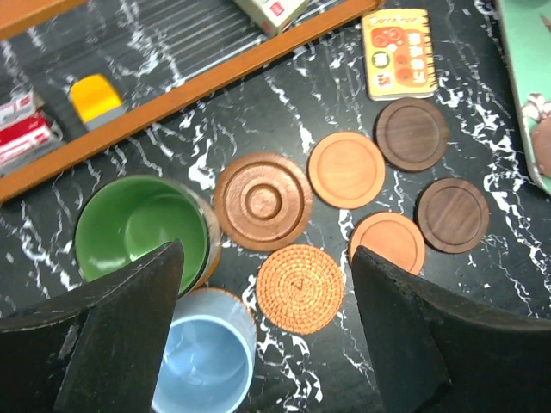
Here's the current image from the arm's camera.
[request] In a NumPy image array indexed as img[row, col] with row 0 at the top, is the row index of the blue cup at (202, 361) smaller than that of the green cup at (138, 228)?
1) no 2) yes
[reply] 1
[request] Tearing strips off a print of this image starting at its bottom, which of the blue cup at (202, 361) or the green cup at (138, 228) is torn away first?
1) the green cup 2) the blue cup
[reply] 2
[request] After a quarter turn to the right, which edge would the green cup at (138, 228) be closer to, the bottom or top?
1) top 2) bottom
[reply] 1
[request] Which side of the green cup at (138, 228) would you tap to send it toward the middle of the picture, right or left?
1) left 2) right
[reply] 1
